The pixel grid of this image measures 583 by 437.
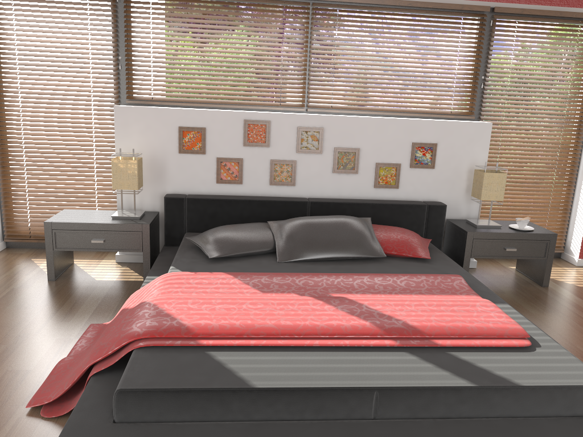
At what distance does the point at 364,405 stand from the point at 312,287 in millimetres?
928

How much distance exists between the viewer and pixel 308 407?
181 cm

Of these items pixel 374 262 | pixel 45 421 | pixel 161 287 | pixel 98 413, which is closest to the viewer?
pixel 98 413

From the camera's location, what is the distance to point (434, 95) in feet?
13.6

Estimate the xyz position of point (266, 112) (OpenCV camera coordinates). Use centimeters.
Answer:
(-19, -81, 386)

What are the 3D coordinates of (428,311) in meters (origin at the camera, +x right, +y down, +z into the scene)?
(0.65, 0.44, 2.39)

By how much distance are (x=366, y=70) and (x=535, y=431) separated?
120 inches

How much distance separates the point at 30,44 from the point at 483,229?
3.69 metres

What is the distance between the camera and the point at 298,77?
405cm

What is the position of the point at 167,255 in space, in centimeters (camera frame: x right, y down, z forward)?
(-88, 26, 359)

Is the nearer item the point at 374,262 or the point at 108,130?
the point at 374,262

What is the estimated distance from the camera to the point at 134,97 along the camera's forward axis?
3.96 metres

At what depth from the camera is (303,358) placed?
6.55 ft

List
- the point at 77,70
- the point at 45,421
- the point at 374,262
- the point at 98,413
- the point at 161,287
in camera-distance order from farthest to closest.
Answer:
the point at 77,70 > the point at 374,262 > the point at 161,287 > the point at 45,421 > the point at 98,413

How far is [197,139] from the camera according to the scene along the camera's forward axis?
3803mm

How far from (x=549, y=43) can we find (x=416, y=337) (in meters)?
3.18

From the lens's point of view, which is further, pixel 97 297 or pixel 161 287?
pixel 97 297

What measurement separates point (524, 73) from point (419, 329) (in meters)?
2.93

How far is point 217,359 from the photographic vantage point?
1959mm

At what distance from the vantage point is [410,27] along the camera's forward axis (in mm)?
4079

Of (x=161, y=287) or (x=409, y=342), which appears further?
(x=161, y=287)

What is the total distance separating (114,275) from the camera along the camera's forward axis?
12.1ft

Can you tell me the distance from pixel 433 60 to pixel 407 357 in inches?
111
